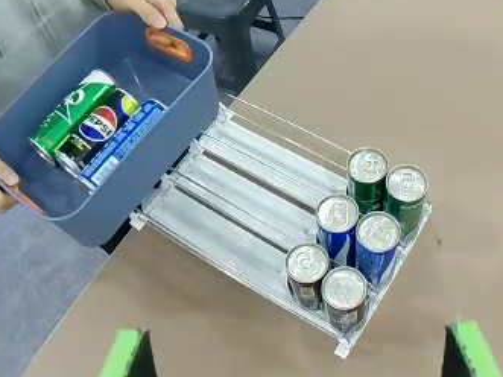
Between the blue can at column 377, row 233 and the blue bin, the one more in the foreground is the blue can.
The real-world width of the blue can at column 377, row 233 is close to 5 cm.
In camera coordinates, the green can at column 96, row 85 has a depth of 72 cm.
